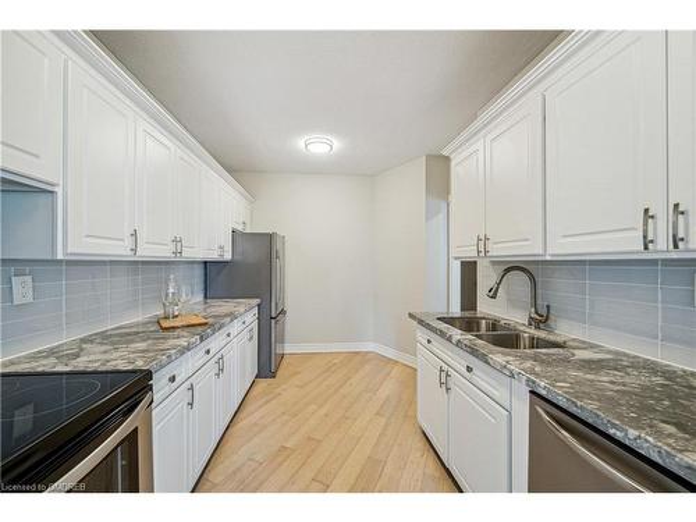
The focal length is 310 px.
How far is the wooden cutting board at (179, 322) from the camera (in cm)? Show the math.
Endpoints: (158, 324), (208, 319)
Physical size ≈ 33.5 cm
Size in the image = √((208 - 158)² + (324 - 319)²) = 50 px
Depth = focal length · physical size / size in the image = 310 · 33.5 / 50 = 207.7 cm
